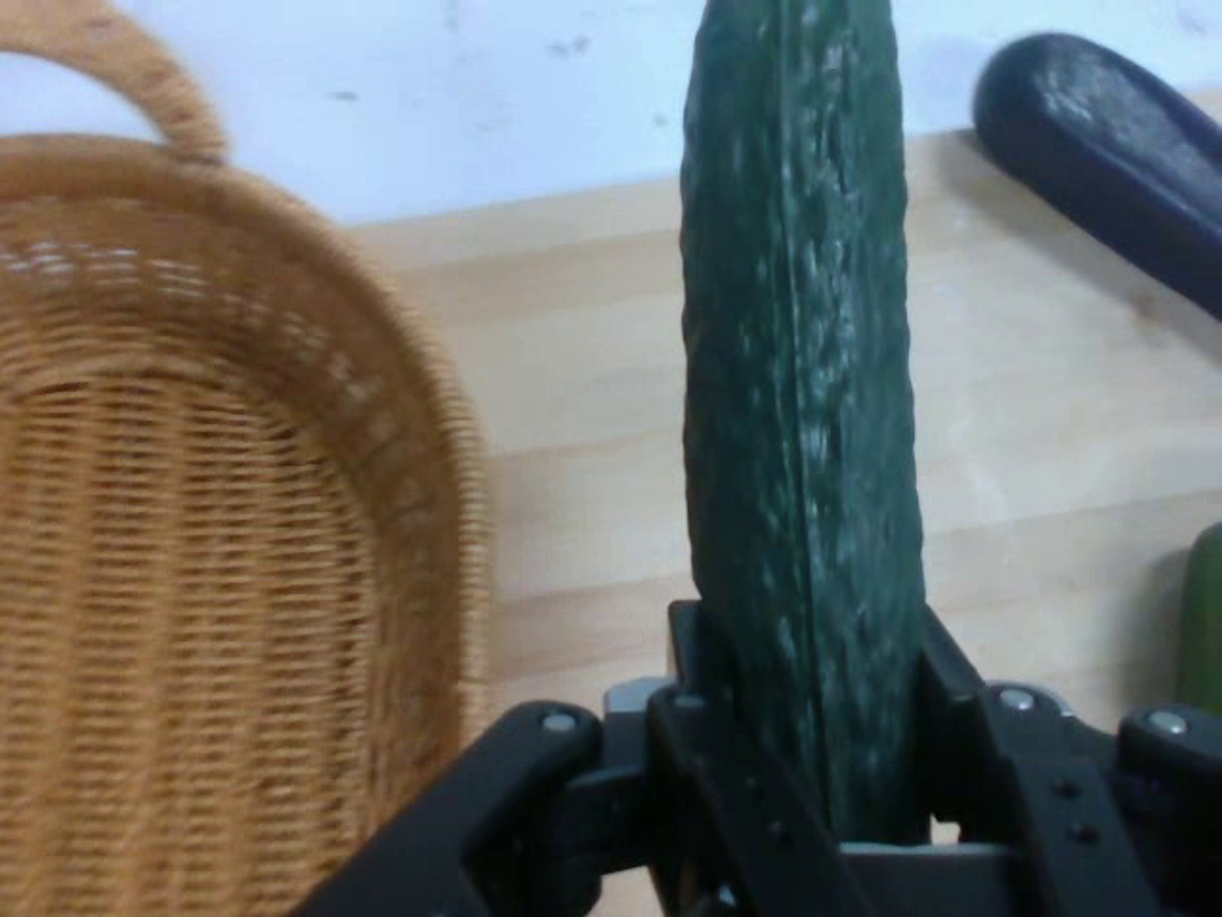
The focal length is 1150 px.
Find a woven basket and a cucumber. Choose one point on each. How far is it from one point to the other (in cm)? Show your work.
Woven basket: pixel (243, 505), depth ≈ 36.6 cm
Cucumber: pixel (804, 514), depth ≈ 14.8 cm
Gap across the image ≈ 14.1 cm
Depth gap = 36.6 - 14.8 = 21.8 cm
Straight-line distance = √(gap across the image² + depth gap²) = √(14.1² + 21.8²) = 26.0 cm
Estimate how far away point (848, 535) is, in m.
0.148
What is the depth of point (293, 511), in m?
0.364
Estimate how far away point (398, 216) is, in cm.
39.6
